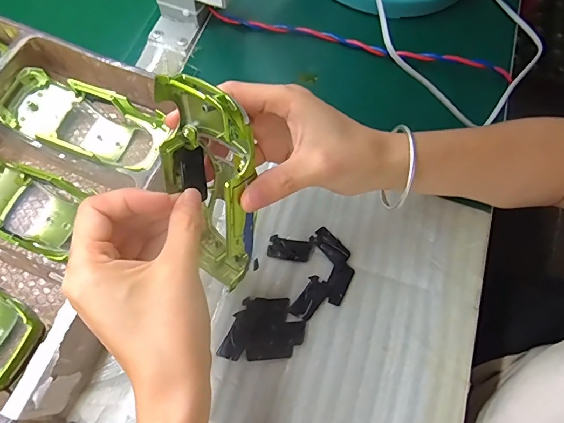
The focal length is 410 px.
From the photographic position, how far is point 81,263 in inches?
7.49

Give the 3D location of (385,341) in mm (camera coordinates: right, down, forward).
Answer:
(75, 94, 294)

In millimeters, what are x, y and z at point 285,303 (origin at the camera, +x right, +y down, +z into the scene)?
(3, 68, 299)

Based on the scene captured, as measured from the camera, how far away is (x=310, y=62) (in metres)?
0.414

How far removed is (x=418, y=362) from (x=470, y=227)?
12.0 centimetres

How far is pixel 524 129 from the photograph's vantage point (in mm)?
310

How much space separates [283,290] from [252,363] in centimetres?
5.5

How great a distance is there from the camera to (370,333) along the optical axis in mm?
295

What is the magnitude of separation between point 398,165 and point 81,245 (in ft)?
0.607

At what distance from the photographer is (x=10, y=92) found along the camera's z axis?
1.043 ft

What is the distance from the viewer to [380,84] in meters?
0.408

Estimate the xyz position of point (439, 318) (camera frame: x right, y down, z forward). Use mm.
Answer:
(118, 80, 303)

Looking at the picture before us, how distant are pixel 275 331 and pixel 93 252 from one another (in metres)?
0.146

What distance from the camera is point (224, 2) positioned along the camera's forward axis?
13.96 inches

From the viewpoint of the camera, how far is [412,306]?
1.005 ft

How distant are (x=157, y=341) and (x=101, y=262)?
0.046 meters

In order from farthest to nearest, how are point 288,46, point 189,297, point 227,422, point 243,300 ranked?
point 288,46 → point 243,300 → point 227,422 → point 189,297

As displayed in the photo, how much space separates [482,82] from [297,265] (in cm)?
25.4

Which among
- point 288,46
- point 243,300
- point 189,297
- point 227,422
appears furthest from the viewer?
point 288,46

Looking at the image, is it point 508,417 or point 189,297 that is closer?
point 189,297

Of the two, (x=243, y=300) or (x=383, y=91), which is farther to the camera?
(x=383, y=91)

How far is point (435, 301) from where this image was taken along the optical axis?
309mm

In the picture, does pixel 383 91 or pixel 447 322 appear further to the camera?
pixel 383 91
